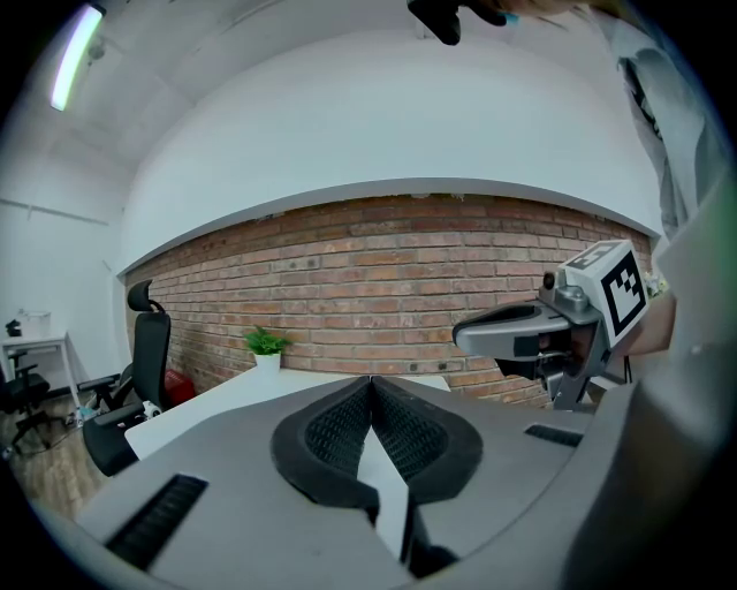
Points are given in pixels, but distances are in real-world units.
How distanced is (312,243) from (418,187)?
47.0 cm

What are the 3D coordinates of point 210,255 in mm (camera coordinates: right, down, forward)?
(-962, -234, 826)

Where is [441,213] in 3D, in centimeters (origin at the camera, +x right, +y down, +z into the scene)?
(28.6, -31.6, 62.1)

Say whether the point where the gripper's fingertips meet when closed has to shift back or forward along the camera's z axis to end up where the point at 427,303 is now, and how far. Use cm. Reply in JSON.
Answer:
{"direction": "forward", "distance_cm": 52.4}

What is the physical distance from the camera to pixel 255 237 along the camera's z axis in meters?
0.754

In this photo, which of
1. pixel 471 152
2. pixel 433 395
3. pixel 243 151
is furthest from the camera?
pixel 243 151

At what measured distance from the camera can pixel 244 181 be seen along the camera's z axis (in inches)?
23.96

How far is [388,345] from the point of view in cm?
65.7

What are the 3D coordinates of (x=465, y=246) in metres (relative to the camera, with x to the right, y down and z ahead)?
(0.375, -0.185, 0.610)

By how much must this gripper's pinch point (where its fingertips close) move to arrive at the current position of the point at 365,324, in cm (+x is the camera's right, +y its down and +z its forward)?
(-2.1, 6.6, 56.0)

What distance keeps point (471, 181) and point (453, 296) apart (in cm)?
41.8

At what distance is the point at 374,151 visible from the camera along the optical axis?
0.509 meters

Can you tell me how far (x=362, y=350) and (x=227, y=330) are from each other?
30.74 inches

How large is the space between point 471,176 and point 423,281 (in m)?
0.406

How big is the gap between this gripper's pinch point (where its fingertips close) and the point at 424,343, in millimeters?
581

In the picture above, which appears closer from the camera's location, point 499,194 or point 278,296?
point 499,194

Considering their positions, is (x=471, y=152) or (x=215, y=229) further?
(x=215, y=229)

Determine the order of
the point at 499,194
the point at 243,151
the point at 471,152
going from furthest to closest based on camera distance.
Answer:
the point at 243,151 → the point at 499,194 → the point at 471,152

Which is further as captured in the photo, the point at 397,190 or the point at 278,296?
the point at 278,296

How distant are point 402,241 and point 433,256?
0.132m

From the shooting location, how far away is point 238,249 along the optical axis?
77.6 cm

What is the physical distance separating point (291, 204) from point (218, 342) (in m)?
0.912

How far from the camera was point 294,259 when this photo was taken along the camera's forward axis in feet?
2.345

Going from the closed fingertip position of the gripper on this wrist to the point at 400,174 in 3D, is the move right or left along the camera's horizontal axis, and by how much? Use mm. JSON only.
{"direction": "right", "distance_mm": 94}

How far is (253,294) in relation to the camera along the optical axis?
760mm

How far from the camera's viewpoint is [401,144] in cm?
49.3

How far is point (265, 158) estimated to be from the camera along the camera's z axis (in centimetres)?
58.8
